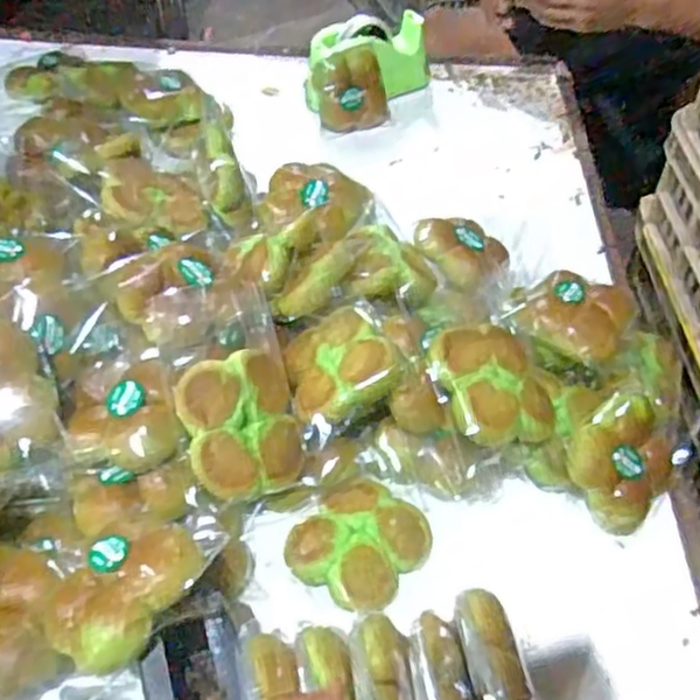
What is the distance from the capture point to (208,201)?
2.913 ft

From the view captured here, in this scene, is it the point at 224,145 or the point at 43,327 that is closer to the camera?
the point at 43,327

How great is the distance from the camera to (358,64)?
1103mm

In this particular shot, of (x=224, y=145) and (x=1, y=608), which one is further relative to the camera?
(x=224, y=145)

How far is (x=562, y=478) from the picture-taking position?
27.73 inches

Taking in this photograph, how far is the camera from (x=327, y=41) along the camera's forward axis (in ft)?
3.706

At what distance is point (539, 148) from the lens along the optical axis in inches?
44.62

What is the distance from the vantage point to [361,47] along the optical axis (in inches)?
43.60

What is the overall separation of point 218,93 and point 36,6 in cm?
64.4

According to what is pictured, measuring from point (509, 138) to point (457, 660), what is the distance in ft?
2.721

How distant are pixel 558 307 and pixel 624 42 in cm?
70.5

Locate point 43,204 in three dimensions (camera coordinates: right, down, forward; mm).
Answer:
(-366, -173, 896)

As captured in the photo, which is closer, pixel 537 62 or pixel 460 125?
pixel 460 125

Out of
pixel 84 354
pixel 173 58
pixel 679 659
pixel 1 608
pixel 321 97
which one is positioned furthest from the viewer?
pixel 173 58

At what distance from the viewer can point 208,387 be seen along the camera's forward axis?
2.138 ft

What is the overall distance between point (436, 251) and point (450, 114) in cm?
41.1

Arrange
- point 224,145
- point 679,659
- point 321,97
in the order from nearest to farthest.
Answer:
1. point 679,659
2. point 224,145
3. point 321,97

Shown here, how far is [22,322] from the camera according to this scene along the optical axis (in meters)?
0.680

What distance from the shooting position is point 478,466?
2.166ft

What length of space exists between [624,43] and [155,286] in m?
0.931

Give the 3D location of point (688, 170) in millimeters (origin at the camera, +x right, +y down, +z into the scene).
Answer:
(380, -201, 841)

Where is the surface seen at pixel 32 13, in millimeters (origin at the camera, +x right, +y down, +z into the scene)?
(-664, -703, 1567)

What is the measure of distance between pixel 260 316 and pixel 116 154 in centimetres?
32.6
